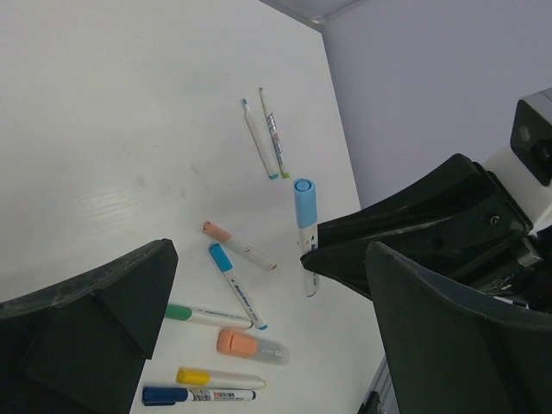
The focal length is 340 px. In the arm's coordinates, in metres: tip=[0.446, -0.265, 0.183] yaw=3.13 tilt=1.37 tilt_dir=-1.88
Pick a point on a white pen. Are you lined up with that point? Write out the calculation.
White pen: pixel (263, 146)
Where the gripper would land if lowered straight down: (80, 274)
Offset right in the image ≈ 0.198 m
Offset up in the image ≈ 0.194 m
Image right, in the arm's axes = (cos(yaw), sin(yaw)) = (cos(3.13), sin(3.13)) = (-1.000, 0.012)
Image up, in the arm's axes = (-sin(yaw), cos(yaw)) = (-0.012, -1.000)
Move = offset right · image right + offset up · image up = 0.198 · (-1.000, 0.012) + 0.194 · (-0.012, -1.000) = (-0.200, -0.192) m
Goal = tip + move = (0.446, -0.265) + (-0.200, -0.192) = (0.246, -0.457) m
Distance to move = √((-0.200)² + (-0.192)²) = 0.277 m
Lined up (within 0.02 m)? 0.277 ≥ 0.02, so no
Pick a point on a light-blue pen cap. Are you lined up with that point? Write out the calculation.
Light-blue pen cap: pixel (304, 187)
Where the gripper would land if lowered straight down: (80, 274)
Offset right in the image ≈ 0.027 m
Offset up in the image ≈ 0.036 m
Image right, in the arm's axes = (cos(yaw), sin(yaw)) = (cos(3.13), sin(3.13)) = (-1.000, 0.012)
Image up, in the arm's axes = (-sin(yaw), cos(yaw)) = (-0.012, -1.000)
Move = offset right · image right + offset up · image up = 0.027 · (-1.000, 0.012) + 0.036 · (-0.012, -1.000) = (-0.027, -0.036) m
Goal = tip + move = (0.446, -0.265) + (-0.027, -0.036) = (0.419, -0.301) m
Distance to move = √((-0.027)² + (-0.036)²) = 0.045 m
Lined up (within 0.02 m)? 0.045 ≥ 0.02, so no
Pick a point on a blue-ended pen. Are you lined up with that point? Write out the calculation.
Blue-ended pen: pixel (219, 256)
Where the gripper would land if lowered straight down: (80, 274)
Offset right in the image ≈ 0.134 m
Offset up in the image ≈ 0.035 m
Image right, in the arm's axes = (cos(yaw), sin(yaw)) = (cos(3.13), sin(3.13)) = (-1.000, 0.012)
Image up, in the arm's axes = (-sin(yaw), cos(yaw)) = (-0.012, -1.000)
Move = offset right · image right + offset up · image up = 0.134 · (-1.000, 0.012) + 0.035 · (-0.012, -1.000) = (-0.134, -0.033) m
Goal = tip + move = (0.446, -0.265) + (-0.134, -0.033) = (0.312, -0.298) m
Distance to move = √((-0.134)² + (-0.033)²) = 0.138 m
Lined up (within 0.02 m)? 0.138 ≥ 0.02, so no
